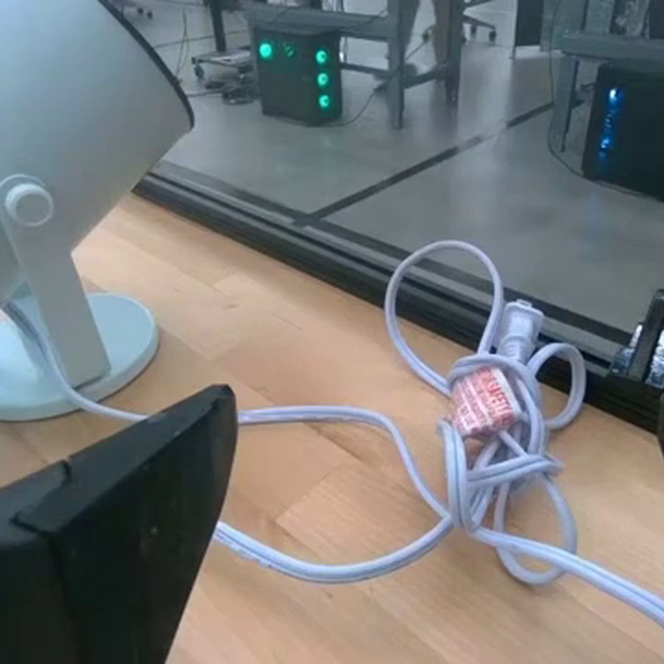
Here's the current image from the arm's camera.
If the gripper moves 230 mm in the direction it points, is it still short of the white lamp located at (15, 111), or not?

No

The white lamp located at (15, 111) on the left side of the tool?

Yes

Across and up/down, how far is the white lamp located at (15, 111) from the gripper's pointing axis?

162 mm to the left, 56 mm up

